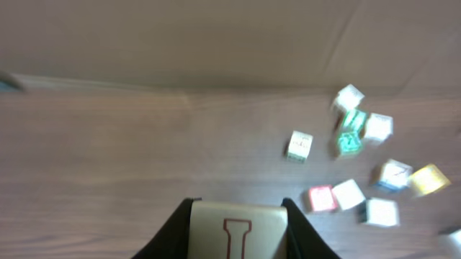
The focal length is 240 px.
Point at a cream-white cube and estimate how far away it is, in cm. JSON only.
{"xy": [300, 144], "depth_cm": 32.7}
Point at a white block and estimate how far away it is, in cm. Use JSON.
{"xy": [346, 191], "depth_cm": 29.7}
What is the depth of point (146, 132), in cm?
38.1
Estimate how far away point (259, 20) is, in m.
0.281
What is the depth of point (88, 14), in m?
0.289
